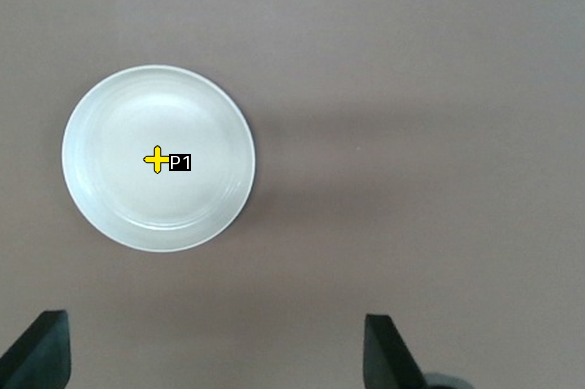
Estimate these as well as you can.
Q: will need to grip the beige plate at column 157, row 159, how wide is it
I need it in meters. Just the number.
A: 0.198
